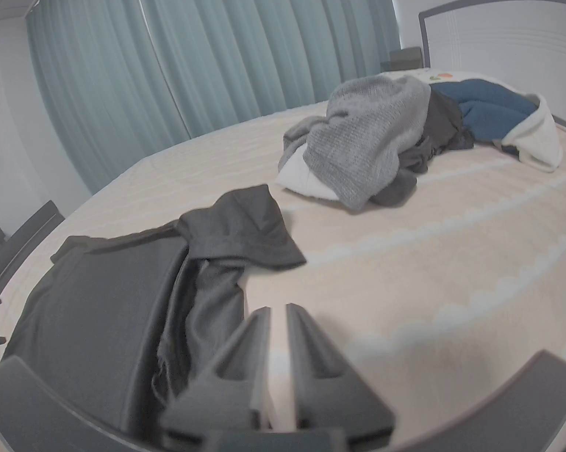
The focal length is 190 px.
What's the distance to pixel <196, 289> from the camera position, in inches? 5.8
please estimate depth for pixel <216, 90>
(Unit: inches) 42.9
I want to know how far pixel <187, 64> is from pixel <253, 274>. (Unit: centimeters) 153.4
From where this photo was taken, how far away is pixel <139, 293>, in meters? 0.157
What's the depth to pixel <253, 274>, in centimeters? 15.5
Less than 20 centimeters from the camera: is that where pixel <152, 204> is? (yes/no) no
